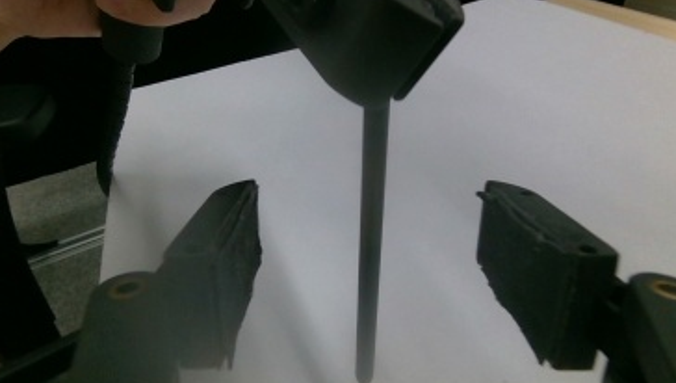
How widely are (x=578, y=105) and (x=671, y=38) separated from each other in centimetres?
21.5

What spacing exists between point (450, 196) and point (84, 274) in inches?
46.67

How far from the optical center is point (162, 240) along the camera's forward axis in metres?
0.25

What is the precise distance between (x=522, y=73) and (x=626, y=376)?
0.34 m

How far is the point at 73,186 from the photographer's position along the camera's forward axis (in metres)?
1.44

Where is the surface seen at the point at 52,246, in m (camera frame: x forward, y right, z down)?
(1.219, -0.873, 0.168)

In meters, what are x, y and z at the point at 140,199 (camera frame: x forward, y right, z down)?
(0.285, -0.141, 0.006)

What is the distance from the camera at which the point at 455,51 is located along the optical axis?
0.41 m

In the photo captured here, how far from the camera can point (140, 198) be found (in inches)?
11.30

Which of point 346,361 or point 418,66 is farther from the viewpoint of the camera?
point 346,361

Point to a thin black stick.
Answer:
[370, 240]

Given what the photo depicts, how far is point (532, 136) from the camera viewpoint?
28.4 centimetres

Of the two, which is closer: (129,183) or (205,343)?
(205,343)

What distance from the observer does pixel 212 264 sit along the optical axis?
0.237 ft

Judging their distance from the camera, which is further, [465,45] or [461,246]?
[465,45]

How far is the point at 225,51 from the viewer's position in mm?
803

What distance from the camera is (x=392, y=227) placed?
9.29 inches

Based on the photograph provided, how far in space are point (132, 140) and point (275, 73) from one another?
0.512ft
